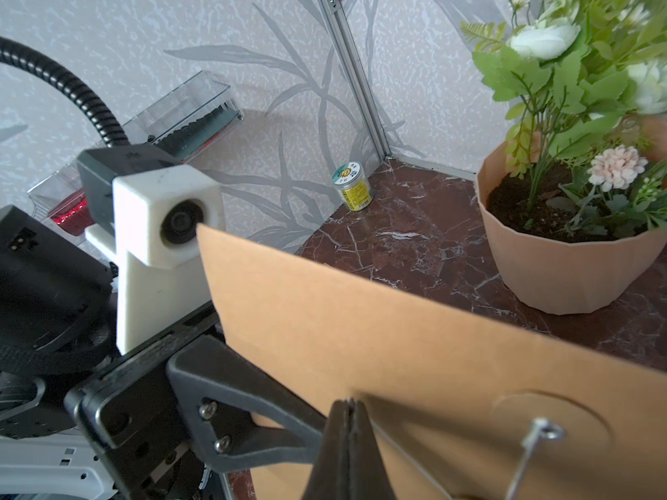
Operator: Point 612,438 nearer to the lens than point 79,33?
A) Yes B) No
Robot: A
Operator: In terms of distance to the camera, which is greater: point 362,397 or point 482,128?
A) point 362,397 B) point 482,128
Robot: B
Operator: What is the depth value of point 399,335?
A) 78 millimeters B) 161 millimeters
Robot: A
